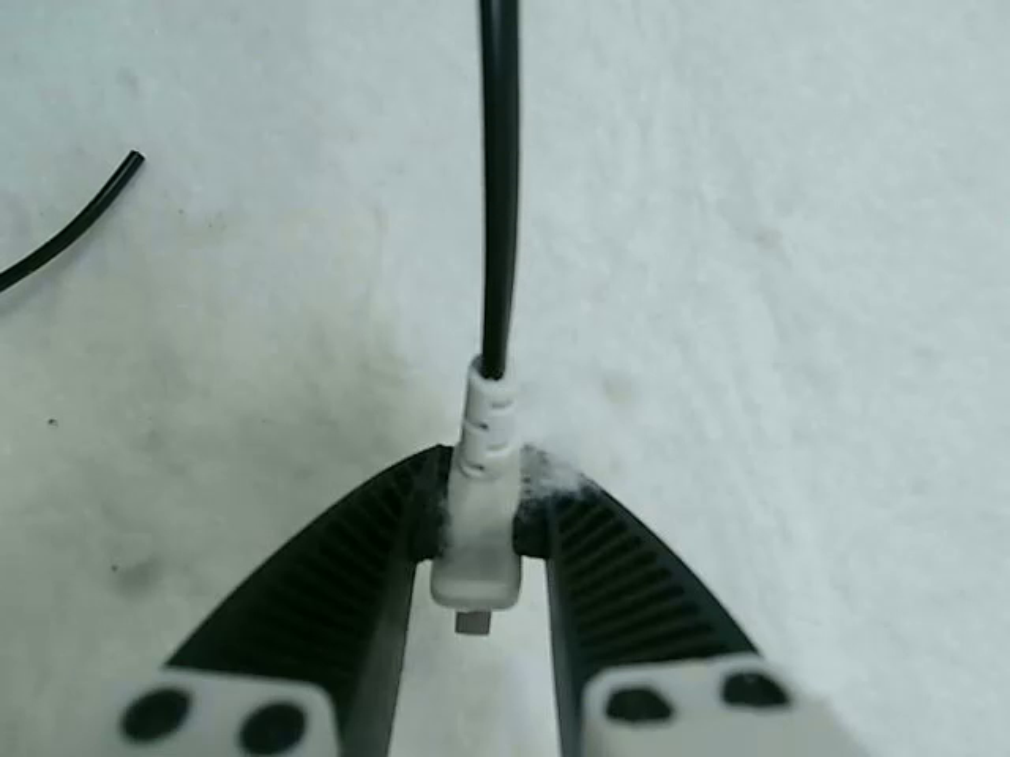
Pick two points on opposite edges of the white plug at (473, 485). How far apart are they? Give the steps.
Actual span ≈ 1.2 cm
Opposite edges: (448, 485), (519, 485)
Span in the image = 519 - 448 = 71 px
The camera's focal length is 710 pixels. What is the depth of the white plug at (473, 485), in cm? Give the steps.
Depth = focal length × actual span / span in the image = 710 × 1.2 / 71 = 12.0 cm
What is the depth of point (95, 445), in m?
0.18
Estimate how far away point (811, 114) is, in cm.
17.6
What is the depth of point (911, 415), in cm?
16.7
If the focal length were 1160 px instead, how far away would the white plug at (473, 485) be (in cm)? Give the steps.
Depth = focal length × actual span / span in the image = 1160 × 1.2 / 71 = 19.6 cm
